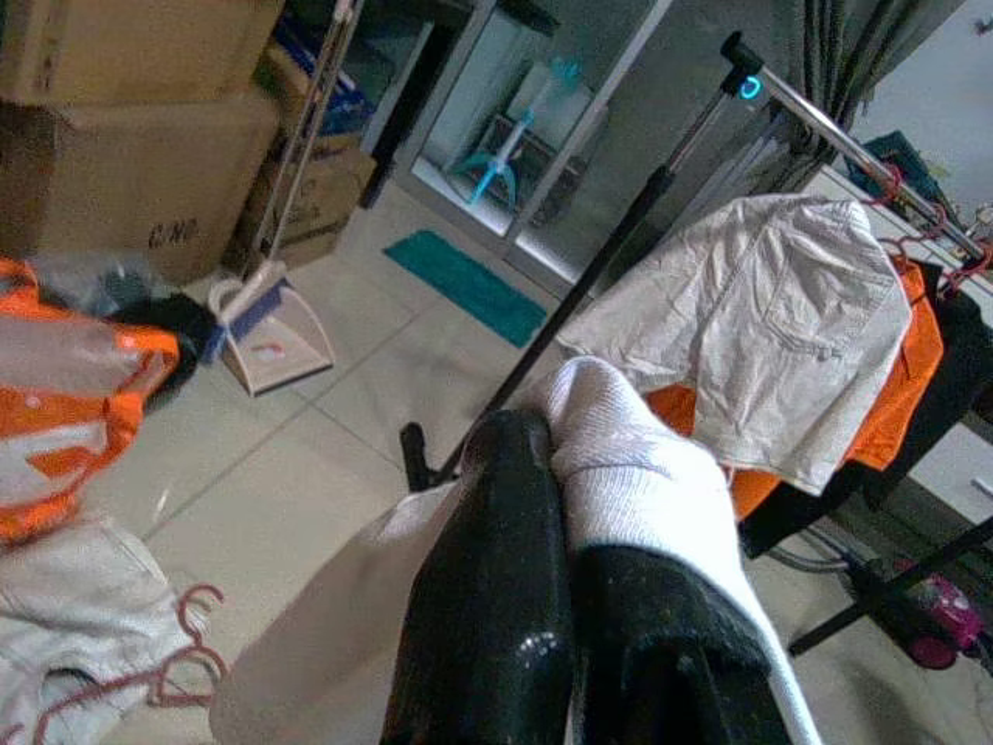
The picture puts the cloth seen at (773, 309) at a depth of 1020 mm.
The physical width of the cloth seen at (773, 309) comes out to 410 mm.
